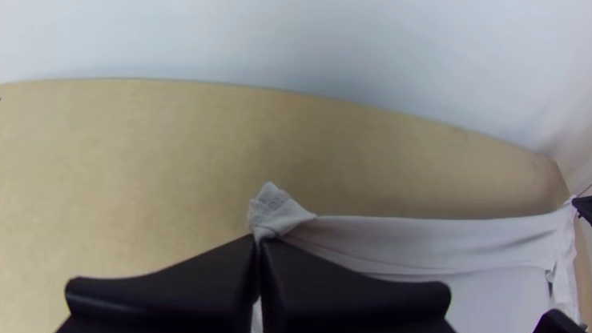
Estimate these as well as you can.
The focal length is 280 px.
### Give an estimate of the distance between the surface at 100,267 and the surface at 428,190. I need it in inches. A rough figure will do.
Looks like 11 in.

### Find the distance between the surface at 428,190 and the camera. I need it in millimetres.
Approximately 251 mm.

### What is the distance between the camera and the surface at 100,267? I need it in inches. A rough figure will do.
Its depth is about 5 in.

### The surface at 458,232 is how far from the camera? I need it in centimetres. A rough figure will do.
It's 23 cm away.

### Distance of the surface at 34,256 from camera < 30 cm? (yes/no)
yes

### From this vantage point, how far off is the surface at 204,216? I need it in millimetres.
Looks like 169 mm.

